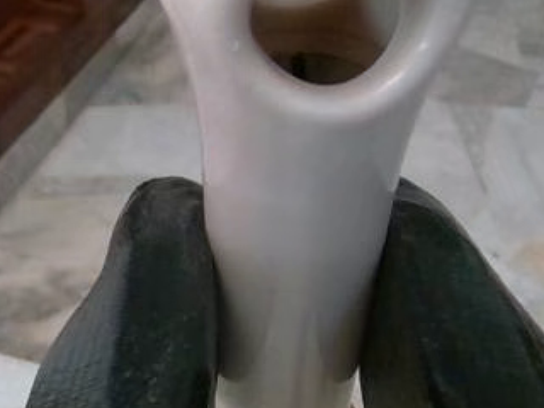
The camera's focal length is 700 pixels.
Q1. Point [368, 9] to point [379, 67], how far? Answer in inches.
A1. ~0.4 in

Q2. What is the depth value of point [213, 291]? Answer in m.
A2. ~0.076 m

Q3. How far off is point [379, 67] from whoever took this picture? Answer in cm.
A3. ~6.6 cm

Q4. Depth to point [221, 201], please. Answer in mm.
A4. ~73 mm

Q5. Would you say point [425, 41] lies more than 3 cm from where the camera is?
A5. yes

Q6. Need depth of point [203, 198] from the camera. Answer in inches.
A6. ~3.2 in

